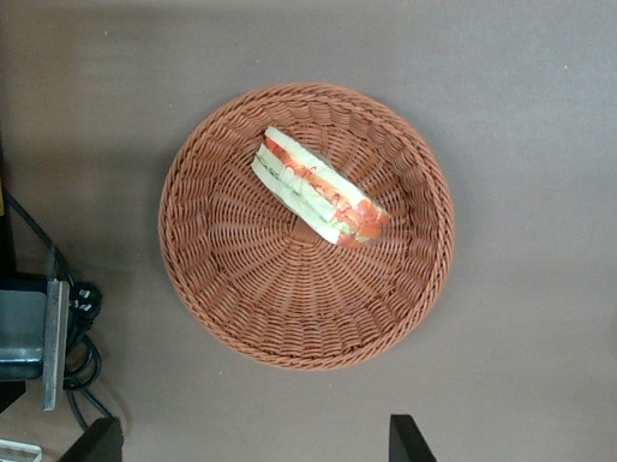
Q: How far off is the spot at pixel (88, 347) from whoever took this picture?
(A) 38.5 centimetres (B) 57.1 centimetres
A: (B)
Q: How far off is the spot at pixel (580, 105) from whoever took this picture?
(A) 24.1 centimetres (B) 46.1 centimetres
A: (B)
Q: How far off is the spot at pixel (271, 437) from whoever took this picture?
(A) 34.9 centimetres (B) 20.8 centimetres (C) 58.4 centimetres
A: (C)
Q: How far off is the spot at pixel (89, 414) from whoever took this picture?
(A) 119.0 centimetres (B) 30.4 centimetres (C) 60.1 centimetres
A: (C)
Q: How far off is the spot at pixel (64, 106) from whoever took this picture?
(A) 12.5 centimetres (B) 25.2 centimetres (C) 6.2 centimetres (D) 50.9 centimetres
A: (D)
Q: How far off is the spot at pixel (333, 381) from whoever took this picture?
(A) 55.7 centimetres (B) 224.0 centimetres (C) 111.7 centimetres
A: (A)
